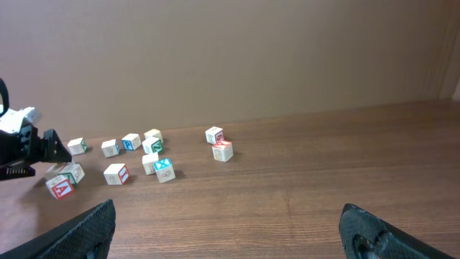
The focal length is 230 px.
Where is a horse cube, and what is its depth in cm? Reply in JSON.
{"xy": [223, 148], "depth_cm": 45.8}
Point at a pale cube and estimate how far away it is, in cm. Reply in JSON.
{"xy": [149, 158], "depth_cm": 46.1}
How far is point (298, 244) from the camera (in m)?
0.282
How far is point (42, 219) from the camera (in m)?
0.384
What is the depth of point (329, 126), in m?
0.537
